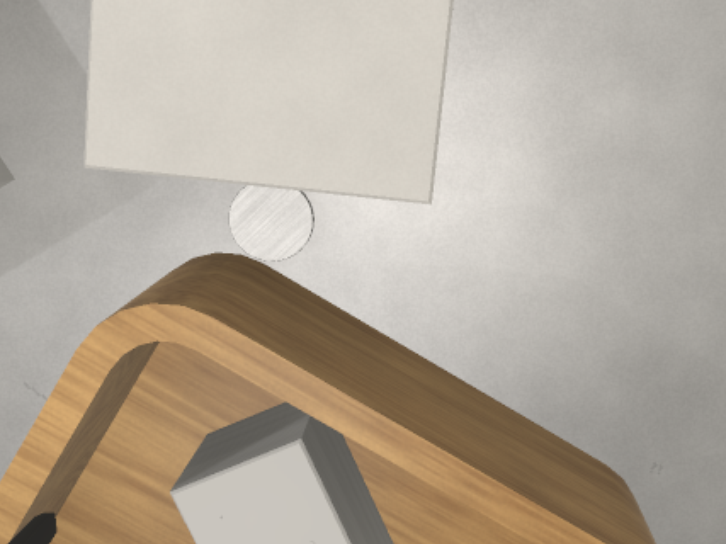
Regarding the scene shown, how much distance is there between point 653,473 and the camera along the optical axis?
220 mm

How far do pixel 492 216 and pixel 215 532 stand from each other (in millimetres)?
99

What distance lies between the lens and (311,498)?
19.2 cm

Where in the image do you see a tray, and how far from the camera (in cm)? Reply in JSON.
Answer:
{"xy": [359, 386], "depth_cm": 17.8}

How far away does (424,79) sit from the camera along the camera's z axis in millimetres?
175

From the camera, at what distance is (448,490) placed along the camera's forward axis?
0.174 metres

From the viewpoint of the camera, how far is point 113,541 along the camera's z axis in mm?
235

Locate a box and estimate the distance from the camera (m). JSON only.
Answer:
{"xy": [271, 5], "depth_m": 0.175}

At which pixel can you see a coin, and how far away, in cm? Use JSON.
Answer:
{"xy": [271, 221], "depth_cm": 21.1}

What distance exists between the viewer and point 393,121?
0.178 m

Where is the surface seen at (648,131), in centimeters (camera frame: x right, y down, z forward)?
(7.2, -3.5, 19.8)

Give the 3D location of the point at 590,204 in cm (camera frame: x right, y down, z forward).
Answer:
(5.9, -1.7, 20.4)

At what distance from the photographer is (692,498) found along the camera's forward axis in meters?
0.221

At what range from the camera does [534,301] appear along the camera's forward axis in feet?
0.694

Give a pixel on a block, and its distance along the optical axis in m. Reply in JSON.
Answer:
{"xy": [300, 543], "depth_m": 0.195}
